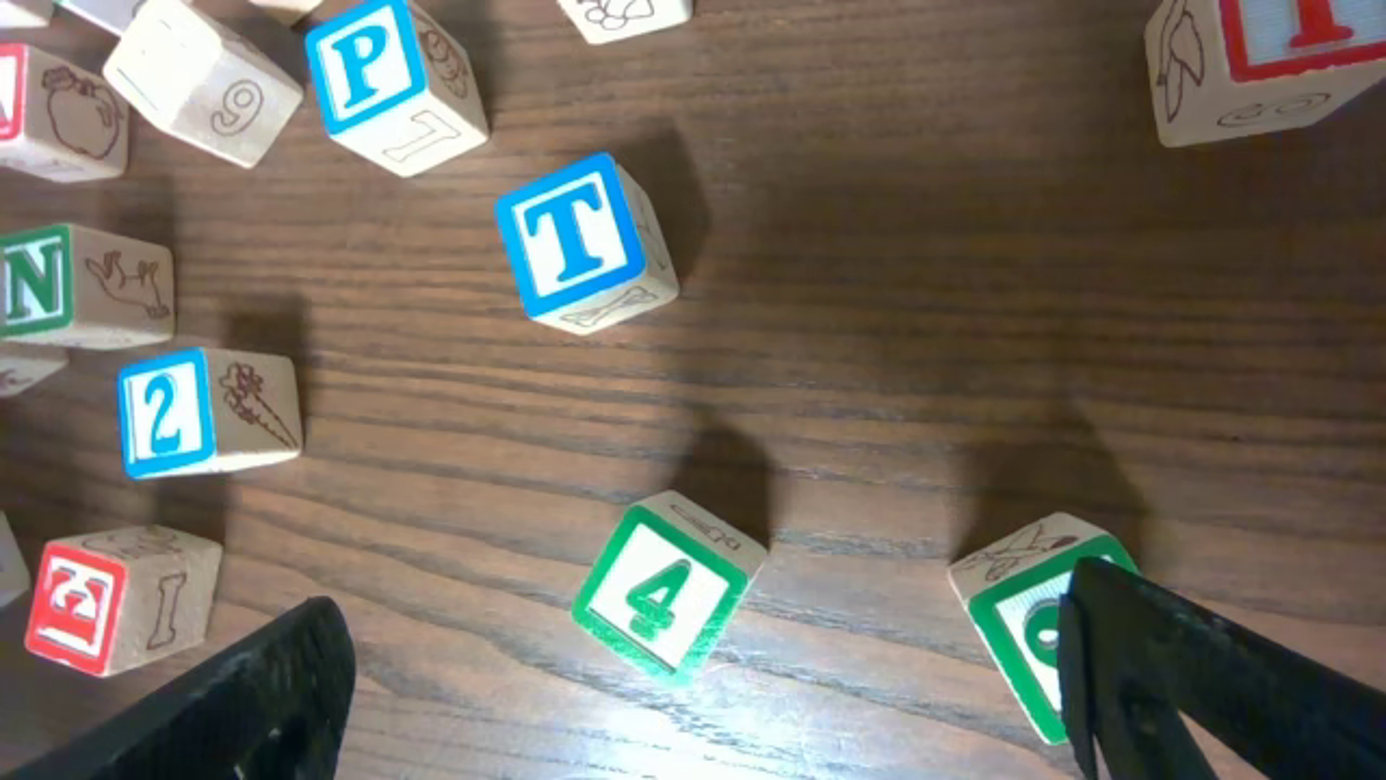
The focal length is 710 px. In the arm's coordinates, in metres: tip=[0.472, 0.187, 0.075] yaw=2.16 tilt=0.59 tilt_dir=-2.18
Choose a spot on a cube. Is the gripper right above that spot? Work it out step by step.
Cube: at (665, 586)
Where the gripper would land: (745, 586)
Error right in the picture ≈ -0.017 m
Error up in the picture ≈ 0.000 m
Picture right, in the arm's axes = (cos(yaw), sin(yaw)) = (cos(2.16), sin(2.16)) = (-0.556, 0.831)
Picture up, in the arm's axes = (-sin(yaw), cos(yaw)) = (-0.831, -0.556)
Move = error right × picture right + error up × picture up = -0.017 × (-0.556, 0.831) + 0.000 × (-0.831, -0.556) = (0.009, -0.014) m
Target = tip + move = (0.472, 0.187) + (0.009, -0.014) = (0.481, 0.173) m
Distance to move = √(0.009² + (-0.014)²) = 0.017 m
Lined up (within 0.02 m)? 0.017 < 0.02, so yes
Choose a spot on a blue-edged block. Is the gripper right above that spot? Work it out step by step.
Blue-edged block: at (579, 226)
Where the gripper would land: (745, 586)
Error right in the picture ≈ -0.036 m
Error up in the picture ≈ 0.077 m
Picture right, in the arm's axes = (cos(yaw), sin(yaw)) = (cos(2.16), sin(2.16)) = (-0.556, 0.831)
Picture up, in the arm's axes = (-sin(yaw), cos(yaw)) = (-0.831, -0.556)
Move = error right × picture right + error up × picture up = -0.036 × (-0.556, 0.831) + 0.077 × (-0.831, -0.556) = (-0.044, -0.073) m
Target = tip + move = (0.472, 0.187) + (-0.044, -0.073) = (0.428, 0.114) m
Distance to move = √((-0.044)² + (-0.073)²) = 0.085 m
Lined up (within 0.02 m)? 0.085 ≥ 0.02, so no
